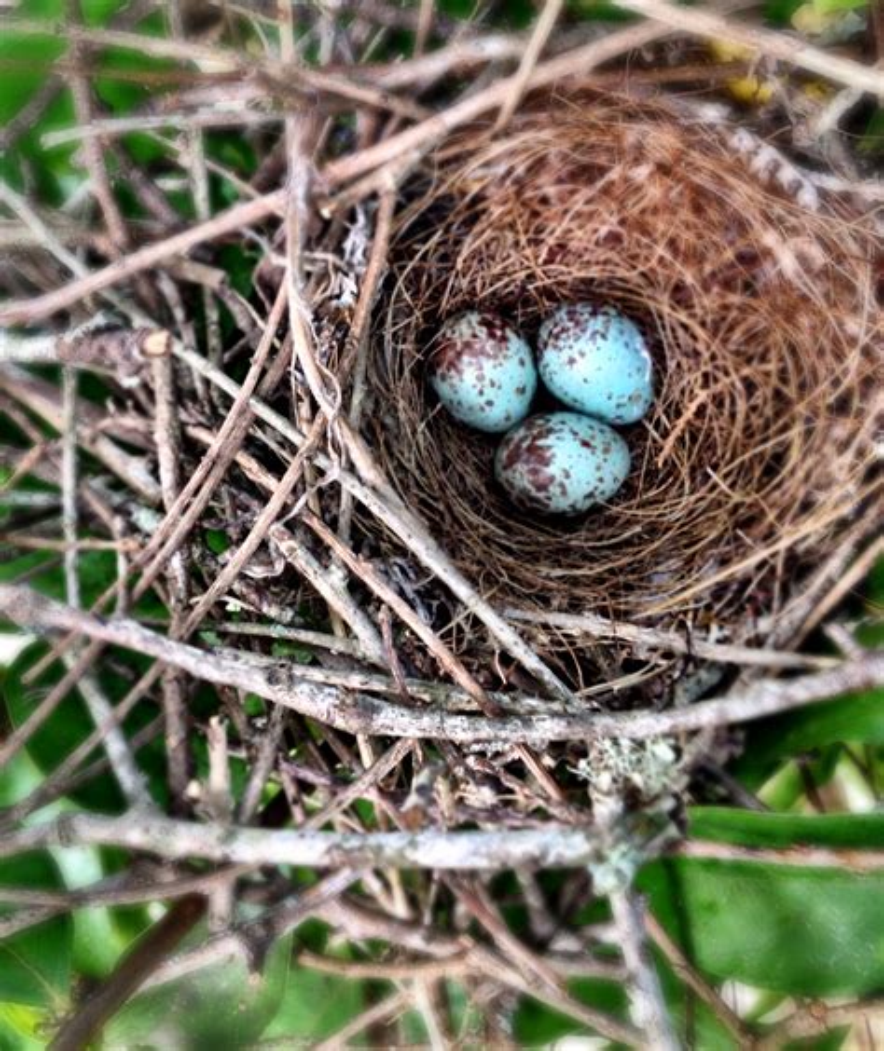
1. How long is the thin branch seen at (x=670, y=640) please?
A: 128 millimetres
B: 38 millimetres
C: 57 millimetres
D: 85 millimetres
C
2. Is the nest cup seen at (x=704, y=327)'s width bigger than 60 millimetres?
A: No
B: Yes
B
3. open gripper how much for the speckled blue egg seen at (x=562, y=463)?
A: 57 millimetres
B: 19 millimetres
C: 33 millimetres
B
4. open gripper how much for the thin branch seen at (x=670, y=640)? (Unit: mm) A rough figure will do.
3 millimetres
